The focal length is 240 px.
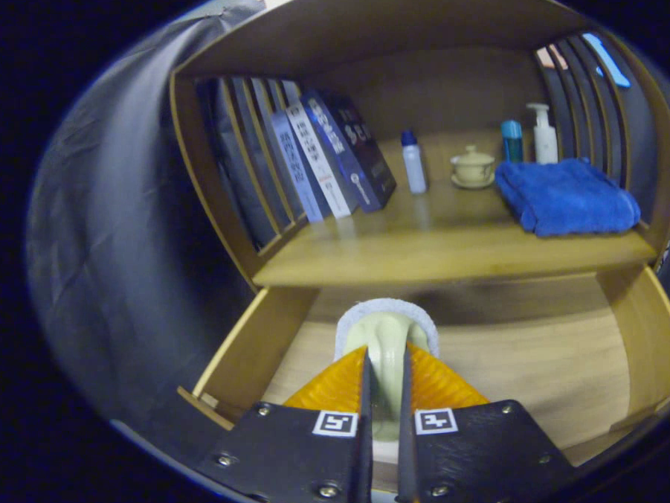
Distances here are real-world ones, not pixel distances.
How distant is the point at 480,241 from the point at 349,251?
16.3cm

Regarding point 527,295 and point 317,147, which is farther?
point 317,147

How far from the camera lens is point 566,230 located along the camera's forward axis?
0.570ft

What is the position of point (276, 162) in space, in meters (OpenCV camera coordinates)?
(-0.108, -0.174, 0.391)

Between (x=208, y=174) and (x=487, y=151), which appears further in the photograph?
(x=487, y=151)

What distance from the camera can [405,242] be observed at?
0.945ft

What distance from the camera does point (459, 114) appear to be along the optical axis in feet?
1.17

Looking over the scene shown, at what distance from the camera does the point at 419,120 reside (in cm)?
39.5

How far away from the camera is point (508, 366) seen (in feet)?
0.66

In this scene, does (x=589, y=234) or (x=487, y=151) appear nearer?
(x=589, y=234)

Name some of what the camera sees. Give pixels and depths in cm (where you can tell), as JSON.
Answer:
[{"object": "pump bottle", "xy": [543, 133], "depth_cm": 25.4}, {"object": "bare drawer floor", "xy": [538, 365], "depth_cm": 17.9}, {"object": "folded blue towel", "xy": [565, 196], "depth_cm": 16.9}, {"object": "saucer", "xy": [474, 186], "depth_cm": 36.3}, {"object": "countertop", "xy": [442, 249], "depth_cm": 25.2}, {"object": "wooden drawer", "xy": [644, 344]}]

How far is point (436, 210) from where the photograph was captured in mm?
343

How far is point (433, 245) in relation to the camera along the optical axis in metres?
0.26

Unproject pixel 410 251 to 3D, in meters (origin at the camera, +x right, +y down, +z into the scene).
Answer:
(0.085, 0.000, 0.269)

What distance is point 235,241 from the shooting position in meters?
0.31

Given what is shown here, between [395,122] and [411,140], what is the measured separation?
0.08 m

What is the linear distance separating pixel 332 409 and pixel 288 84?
56.6cm

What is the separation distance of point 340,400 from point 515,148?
0.48 meters
